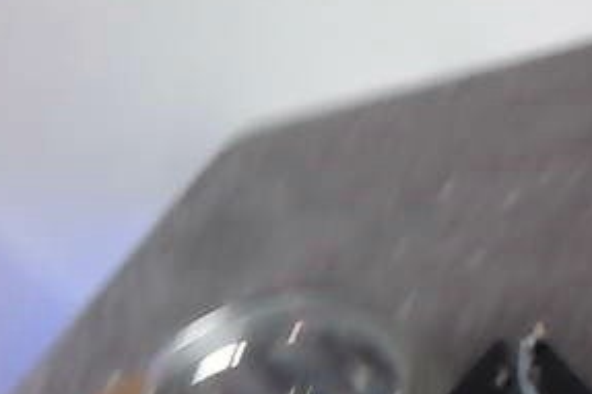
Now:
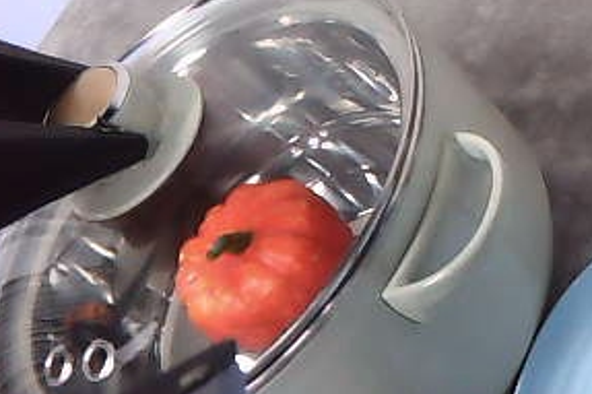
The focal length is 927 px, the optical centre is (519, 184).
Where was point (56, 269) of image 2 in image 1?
out of view
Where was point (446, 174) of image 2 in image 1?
out of view
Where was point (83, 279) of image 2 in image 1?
out of view
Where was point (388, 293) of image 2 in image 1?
out of view
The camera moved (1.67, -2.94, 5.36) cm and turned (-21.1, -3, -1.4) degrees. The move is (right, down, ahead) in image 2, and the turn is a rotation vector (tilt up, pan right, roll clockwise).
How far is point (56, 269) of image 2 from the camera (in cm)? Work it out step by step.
In image 1: out of view, so can't triangulate
Depth by eye ≈ 44.1 cm
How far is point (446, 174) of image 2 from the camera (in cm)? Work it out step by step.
In image 1: out of view, so can't triangulate
Depth by eye ≈ 35.7 cm
